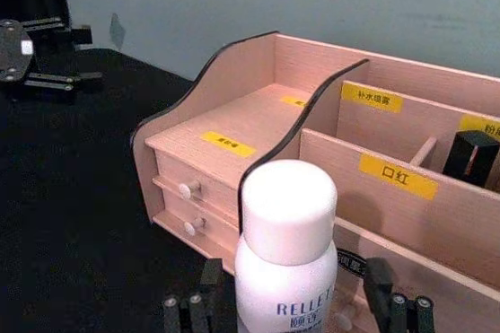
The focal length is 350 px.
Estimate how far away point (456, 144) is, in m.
0.221
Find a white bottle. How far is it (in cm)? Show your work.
Pixel: (286, 259)
Edge pixels: (236, 254), (336, 254)
Apparent size = 336 - 236 = 100 px
True size ≈ 4.0 cm
Distance from the camera = focal length * true size / apparent size = 350 * 4.0 / 100 = 14.0 cm
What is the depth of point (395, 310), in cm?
11.4
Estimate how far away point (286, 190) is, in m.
0.126
